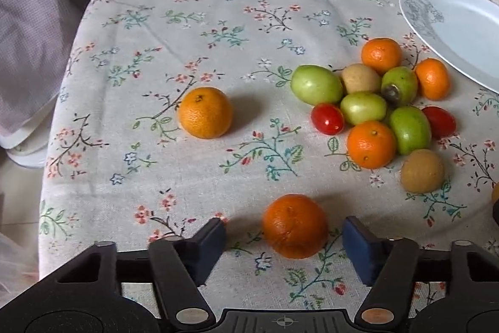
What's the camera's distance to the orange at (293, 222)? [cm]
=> Estimated at 14.7cm.
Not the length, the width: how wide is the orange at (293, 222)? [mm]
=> It's about 31mm across.
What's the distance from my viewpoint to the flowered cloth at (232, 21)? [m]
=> The flowered cloth at (232, 21) sits about 0.276m away.
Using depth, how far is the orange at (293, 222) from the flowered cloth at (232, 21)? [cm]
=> 20.7cm
